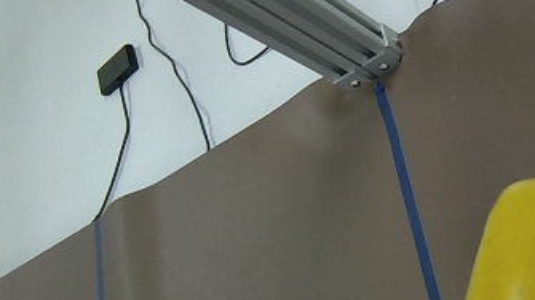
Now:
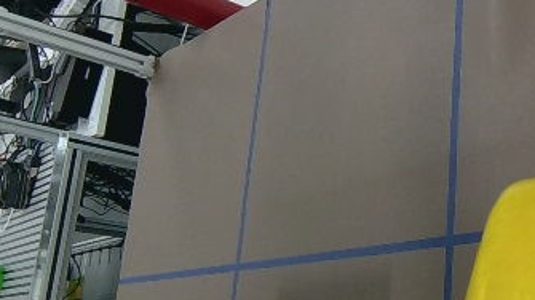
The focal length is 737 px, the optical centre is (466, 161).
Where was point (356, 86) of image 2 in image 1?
out of view
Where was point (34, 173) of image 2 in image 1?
out of view
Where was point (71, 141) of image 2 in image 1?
out of view
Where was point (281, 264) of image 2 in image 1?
out of view
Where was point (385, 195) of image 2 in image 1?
out of view
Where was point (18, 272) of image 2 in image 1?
out of view
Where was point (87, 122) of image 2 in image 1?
out of view
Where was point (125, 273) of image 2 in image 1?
out of view
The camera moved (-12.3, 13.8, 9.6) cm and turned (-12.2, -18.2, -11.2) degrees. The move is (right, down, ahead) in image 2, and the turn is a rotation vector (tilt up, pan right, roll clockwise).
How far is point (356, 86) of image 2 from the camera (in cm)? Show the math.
Same point in image 1: out of view, so can't triangulate
Depth ≈ 87.4 cm
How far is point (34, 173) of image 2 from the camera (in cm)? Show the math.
Same point in image 1: out of view, so can't triangulate
Depth ≈ 185.2 cm
